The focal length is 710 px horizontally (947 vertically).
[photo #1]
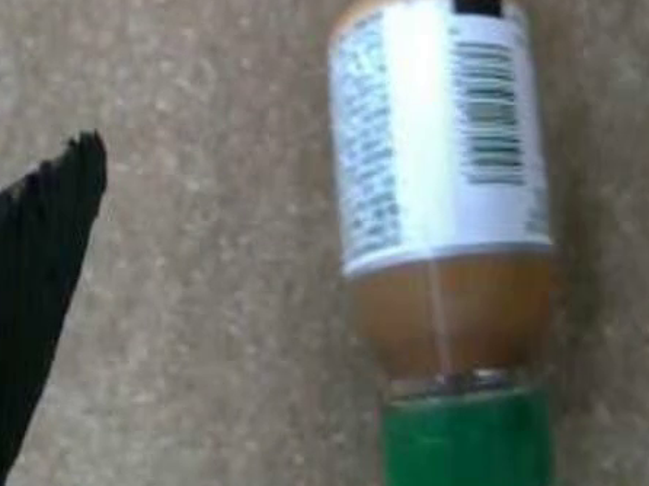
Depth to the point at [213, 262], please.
Roughly 21.0 centimeters.
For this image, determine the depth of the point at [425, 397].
Roughly 16.2 centimeters.
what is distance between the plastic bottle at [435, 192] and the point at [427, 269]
Roughly 1.3 centimeters.
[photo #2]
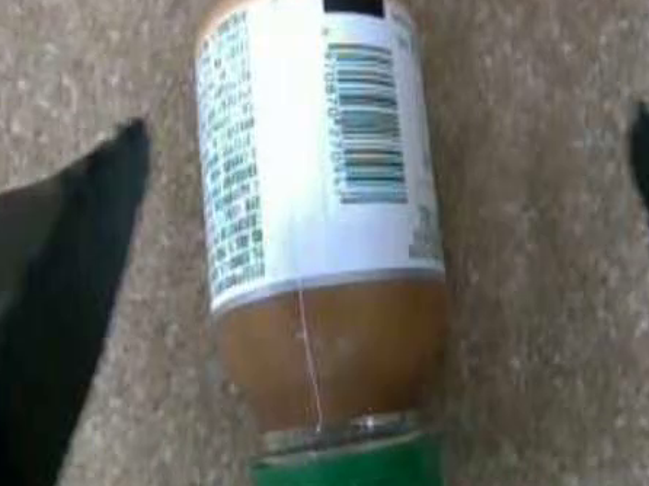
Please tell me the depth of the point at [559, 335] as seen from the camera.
Roughly 18.5 centimeters.
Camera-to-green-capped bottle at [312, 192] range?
Roughly 13.7 centimeters.
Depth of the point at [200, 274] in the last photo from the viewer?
Roughly 18.7 centimeters.
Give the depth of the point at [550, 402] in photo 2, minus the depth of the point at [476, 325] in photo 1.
2.6 centimeters.
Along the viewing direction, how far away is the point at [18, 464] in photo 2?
Roughly 8.7 centimeters.
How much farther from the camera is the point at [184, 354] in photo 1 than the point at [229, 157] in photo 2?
6.2 centimeters.
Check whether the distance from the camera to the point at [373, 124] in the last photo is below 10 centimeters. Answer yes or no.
No.
